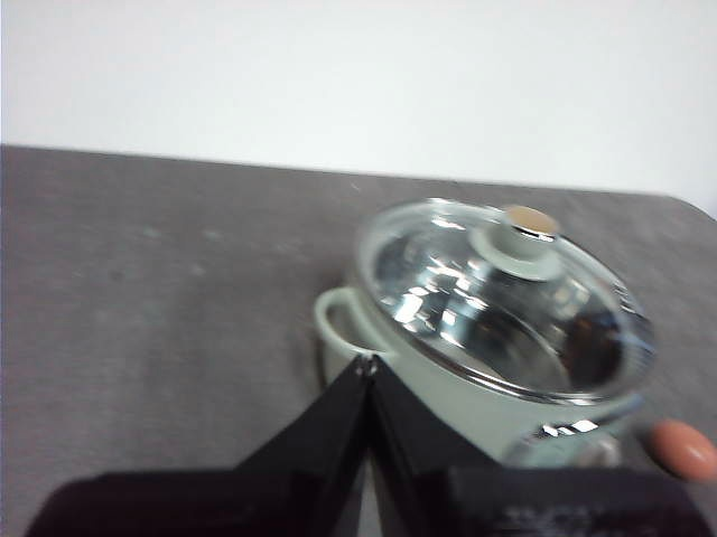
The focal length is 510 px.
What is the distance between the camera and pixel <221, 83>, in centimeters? 69.0
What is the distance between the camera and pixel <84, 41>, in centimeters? 61.6
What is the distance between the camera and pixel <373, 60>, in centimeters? 72.9
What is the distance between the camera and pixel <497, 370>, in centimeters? 48.0
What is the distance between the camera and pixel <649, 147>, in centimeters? 97.6
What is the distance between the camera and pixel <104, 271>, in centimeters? 50.7
